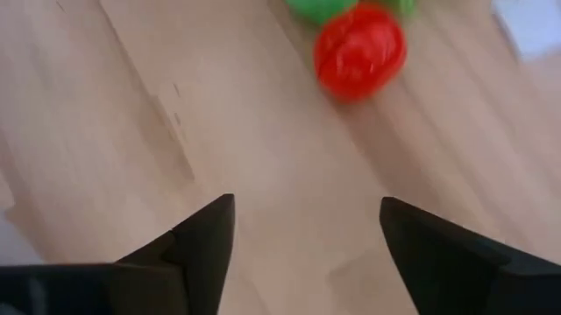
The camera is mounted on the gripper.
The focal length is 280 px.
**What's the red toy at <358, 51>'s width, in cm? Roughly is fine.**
5 centimetres

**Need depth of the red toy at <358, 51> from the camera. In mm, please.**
155 millimetres

